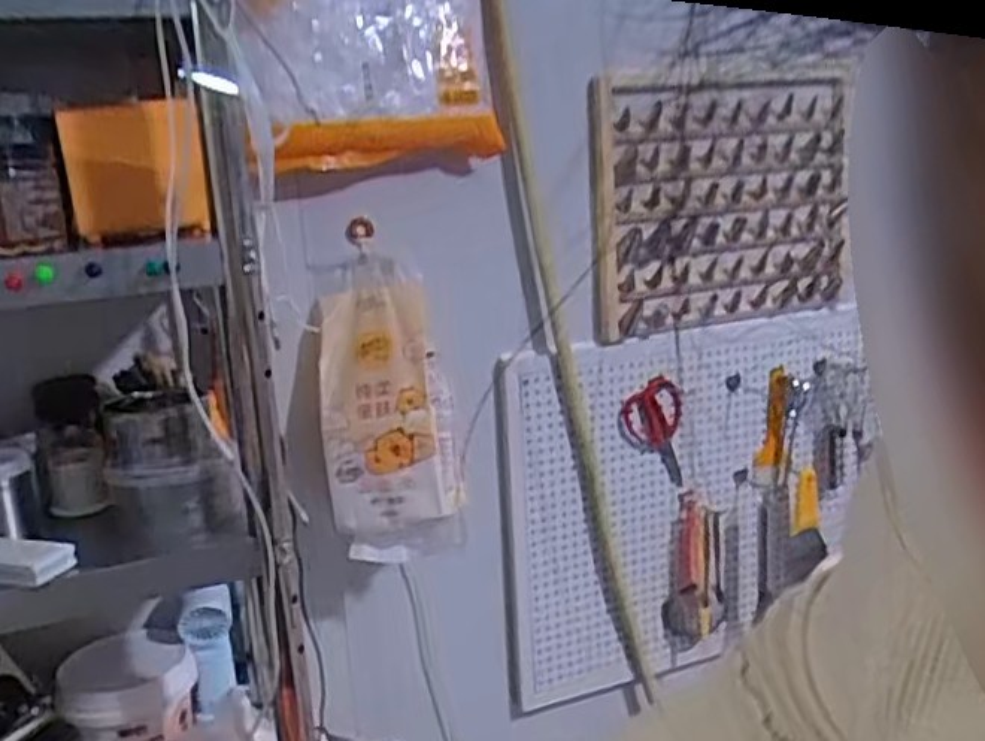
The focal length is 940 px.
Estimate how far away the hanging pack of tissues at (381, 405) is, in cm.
105.2
